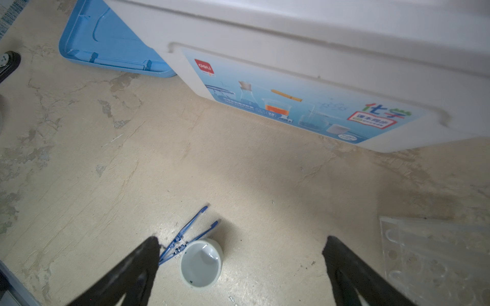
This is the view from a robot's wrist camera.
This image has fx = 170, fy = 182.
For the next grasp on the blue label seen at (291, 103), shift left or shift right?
right
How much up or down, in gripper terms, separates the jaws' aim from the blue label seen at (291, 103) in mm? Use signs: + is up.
52
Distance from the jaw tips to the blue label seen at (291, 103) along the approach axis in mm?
99
